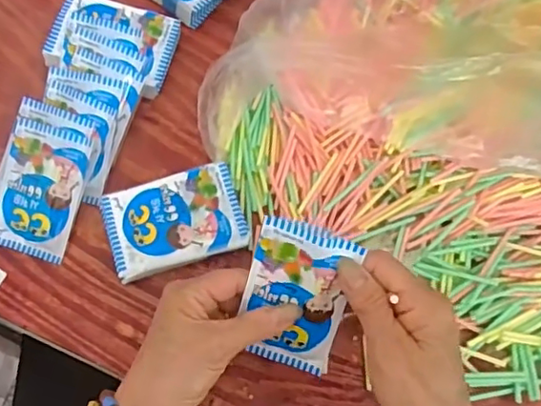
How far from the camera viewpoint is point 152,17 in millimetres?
512

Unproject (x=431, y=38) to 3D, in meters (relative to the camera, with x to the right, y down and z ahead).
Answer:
(0.127, -0.130, 0.488)

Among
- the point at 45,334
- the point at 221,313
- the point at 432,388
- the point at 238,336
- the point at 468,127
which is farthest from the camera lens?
the point at 468,127

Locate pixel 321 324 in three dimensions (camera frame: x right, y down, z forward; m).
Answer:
(0.032, 0.080, 0.374)

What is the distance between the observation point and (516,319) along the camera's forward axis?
46.7 centimetres

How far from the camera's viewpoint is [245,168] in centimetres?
48.6

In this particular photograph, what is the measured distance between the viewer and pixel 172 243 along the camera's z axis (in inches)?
17.43

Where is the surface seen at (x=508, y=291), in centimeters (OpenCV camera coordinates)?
(18.7, 7.2, 47.9)

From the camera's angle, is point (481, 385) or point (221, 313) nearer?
point (221, 313)

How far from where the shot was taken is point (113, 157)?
474 millimetres

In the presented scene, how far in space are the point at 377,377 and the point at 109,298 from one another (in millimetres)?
223

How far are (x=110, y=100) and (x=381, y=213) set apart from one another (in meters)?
0.242

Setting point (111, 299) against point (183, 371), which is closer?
point (183, 371)

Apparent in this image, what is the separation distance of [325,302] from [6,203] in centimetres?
26.8

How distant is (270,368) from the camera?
1.426ft

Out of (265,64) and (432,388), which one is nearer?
(432,388)

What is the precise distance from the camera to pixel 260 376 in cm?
43.2

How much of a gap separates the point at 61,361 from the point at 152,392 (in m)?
0.305

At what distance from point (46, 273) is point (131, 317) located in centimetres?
7.8

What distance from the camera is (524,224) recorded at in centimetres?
50.1

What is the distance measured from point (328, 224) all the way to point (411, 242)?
0.069 m

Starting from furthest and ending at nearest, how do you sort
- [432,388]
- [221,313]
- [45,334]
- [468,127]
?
[468,127] > [45,334] > [221,313] > [432,388]

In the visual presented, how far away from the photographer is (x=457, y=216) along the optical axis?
1.582ft
